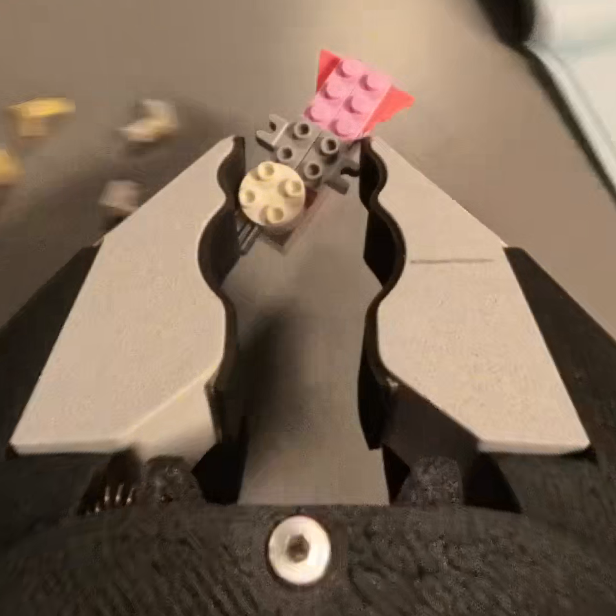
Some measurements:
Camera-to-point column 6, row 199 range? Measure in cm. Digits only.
18.6
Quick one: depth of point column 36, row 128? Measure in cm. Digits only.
19.2
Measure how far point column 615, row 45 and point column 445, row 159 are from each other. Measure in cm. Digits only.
9.3
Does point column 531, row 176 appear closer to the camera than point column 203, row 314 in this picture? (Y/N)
N
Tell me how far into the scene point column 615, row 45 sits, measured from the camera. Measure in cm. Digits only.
19.8
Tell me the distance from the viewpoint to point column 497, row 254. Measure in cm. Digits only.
9.3
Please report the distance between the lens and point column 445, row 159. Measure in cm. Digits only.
19.1
